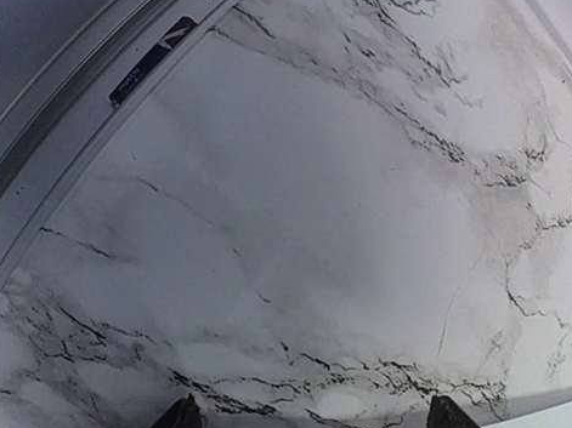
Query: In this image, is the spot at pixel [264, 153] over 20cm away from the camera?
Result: No.
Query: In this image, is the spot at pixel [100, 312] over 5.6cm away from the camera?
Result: Yes.
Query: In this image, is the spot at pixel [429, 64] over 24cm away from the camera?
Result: No.
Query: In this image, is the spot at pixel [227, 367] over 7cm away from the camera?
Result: Yes.
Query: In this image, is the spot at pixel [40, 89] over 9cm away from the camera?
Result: Yes.
